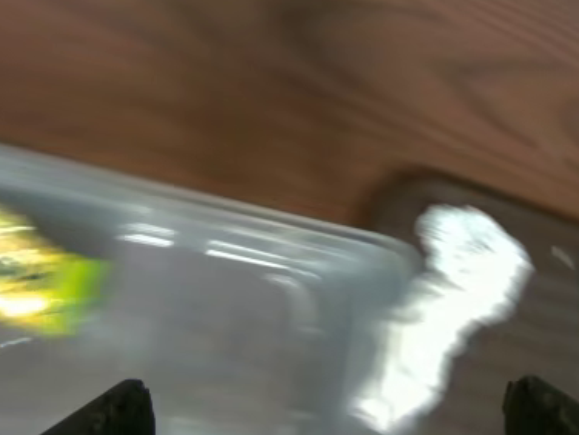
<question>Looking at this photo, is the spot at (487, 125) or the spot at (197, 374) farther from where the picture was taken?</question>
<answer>the spot at (487, 125)</answer>
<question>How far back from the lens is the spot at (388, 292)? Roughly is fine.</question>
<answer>29 cm</answer>
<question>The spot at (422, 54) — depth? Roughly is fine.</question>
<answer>32 cm</answer>
